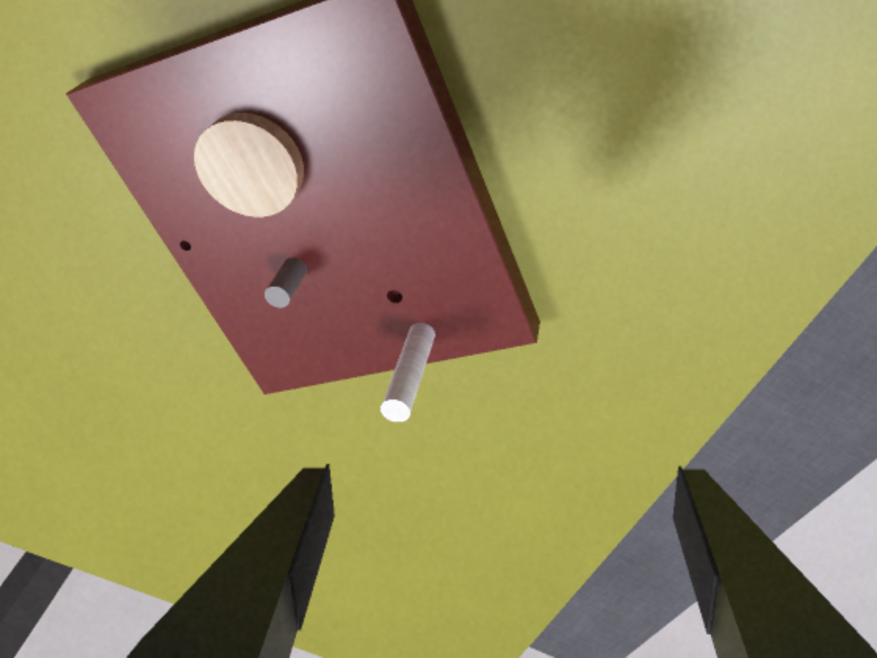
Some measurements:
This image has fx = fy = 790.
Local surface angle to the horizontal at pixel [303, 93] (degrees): 0
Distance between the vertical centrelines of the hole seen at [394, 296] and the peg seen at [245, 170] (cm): 7
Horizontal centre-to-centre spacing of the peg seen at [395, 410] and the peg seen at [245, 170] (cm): 9
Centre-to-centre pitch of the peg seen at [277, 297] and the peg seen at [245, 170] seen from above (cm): 4
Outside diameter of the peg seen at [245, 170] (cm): 4
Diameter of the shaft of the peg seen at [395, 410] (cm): 1
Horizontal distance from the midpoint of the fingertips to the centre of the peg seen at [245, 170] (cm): 10
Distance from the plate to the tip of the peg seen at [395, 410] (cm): 4
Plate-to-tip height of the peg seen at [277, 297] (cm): 2
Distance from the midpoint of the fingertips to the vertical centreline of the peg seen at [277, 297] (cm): 10
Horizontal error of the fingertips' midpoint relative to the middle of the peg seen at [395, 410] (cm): 7
